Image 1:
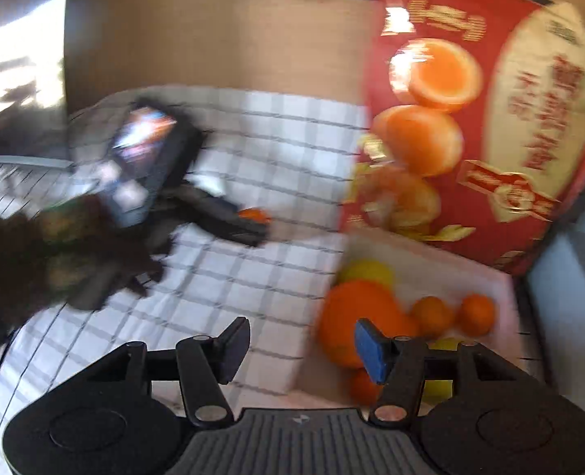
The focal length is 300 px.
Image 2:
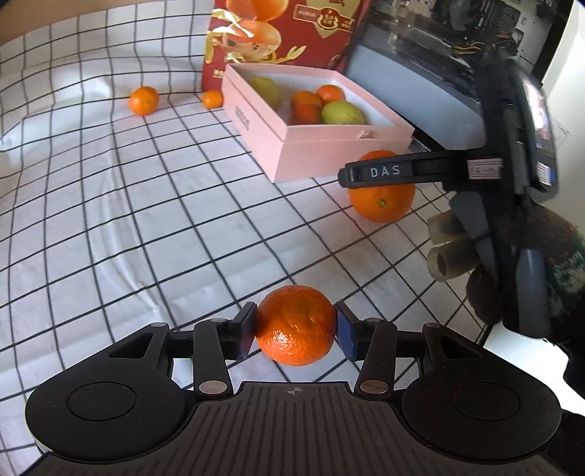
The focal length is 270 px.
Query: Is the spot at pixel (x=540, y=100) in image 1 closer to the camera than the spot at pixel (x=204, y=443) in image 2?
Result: No
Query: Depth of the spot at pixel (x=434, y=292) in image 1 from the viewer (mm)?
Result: 320 millimeters
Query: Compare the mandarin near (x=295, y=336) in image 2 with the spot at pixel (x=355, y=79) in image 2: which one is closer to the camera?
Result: The mandarin near (x=295, y=336) in image 2
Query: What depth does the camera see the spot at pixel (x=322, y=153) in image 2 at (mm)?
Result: 275 millimeters
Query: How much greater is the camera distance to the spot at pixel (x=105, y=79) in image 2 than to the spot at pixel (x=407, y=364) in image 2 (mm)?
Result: 73 millimeters
